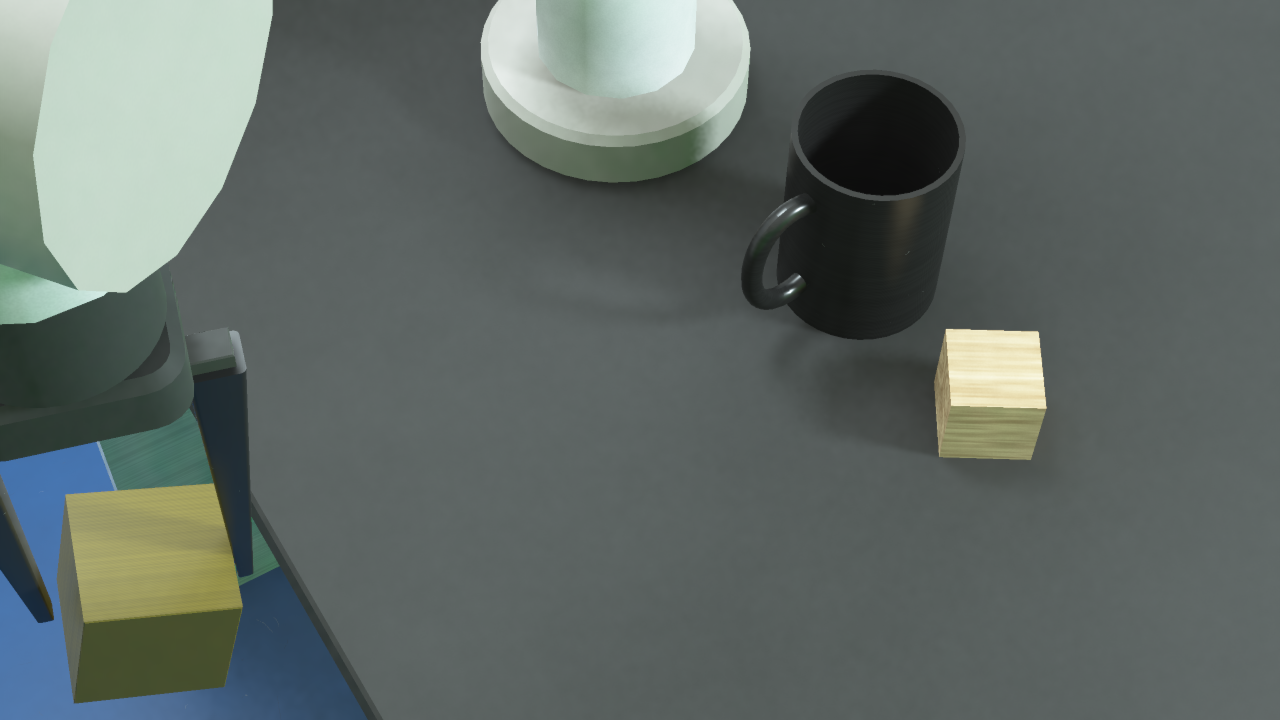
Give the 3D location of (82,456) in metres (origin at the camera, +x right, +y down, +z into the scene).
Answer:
(-0.500, 0.086, 1.851)

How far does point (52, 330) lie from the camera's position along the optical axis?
1.778 feet

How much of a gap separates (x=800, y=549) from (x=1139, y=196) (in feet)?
0.906

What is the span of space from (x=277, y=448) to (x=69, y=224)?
506 millimetres

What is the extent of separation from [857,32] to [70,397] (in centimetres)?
64.2

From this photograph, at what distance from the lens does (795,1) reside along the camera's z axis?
3.704ft

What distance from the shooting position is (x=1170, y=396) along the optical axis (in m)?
0.980

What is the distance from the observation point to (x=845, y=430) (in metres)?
0.967

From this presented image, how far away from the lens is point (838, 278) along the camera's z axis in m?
0.962

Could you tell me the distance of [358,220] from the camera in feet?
3.402

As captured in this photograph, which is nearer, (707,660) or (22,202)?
(22,202)

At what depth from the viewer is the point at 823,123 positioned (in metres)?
0.973

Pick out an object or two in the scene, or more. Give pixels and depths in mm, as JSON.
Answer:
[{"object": "cube", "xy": [146, 592], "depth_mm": 679}, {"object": "block", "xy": [989, 394], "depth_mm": 927}]

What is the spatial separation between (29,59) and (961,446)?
59.8 cm

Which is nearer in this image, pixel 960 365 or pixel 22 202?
pixel 22 202

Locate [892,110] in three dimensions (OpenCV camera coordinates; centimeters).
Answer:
(11.9, -11.8, 97.3)

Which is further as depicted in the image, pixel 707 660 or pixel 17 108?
pixel 707 660

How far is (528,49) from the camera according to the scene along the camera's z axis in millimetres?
1058
